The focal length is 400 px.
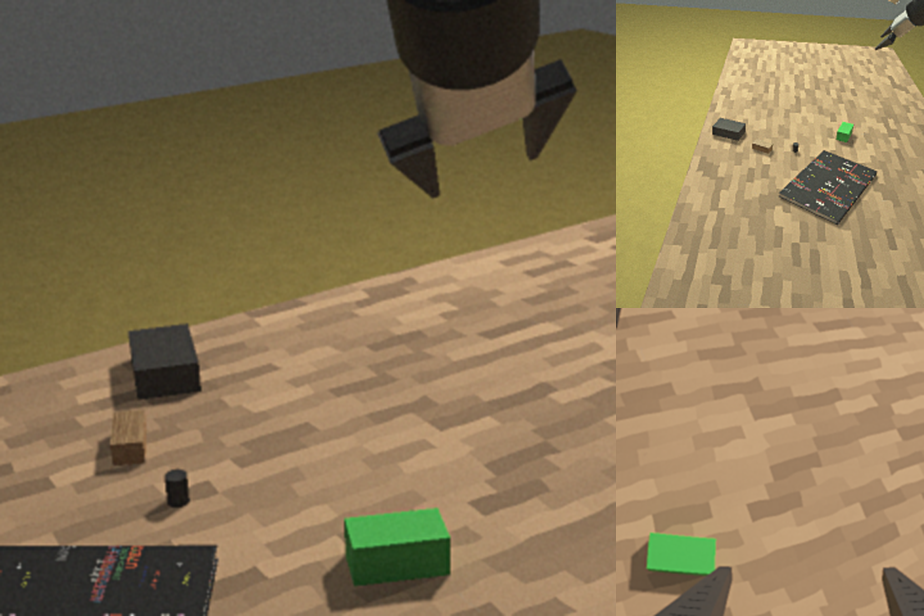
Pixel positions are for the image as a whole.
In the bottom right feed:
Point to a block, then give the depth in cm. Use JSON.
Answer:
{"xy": [681, 554], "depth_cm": 36.1}

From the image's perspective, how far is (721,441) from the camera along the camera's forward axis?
1.451ft

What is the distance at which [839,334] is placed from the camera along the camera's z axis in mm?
541

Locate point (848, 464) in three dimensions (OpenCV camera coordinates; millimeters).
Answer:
(94, 3, 469)

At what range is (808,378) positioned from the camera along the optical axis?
1.642 ft

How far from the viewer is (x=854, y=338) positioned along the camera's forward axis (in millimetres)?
545

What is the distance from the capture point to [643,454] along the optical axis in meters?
0.42

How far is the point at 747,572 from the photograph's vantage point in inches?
15.67

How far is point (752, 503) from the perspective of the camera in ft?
1.40

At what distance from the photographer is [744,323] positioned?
508mm

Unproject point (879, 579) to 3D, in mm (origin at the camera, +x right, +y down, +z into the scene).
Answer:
(122, 135, 426)
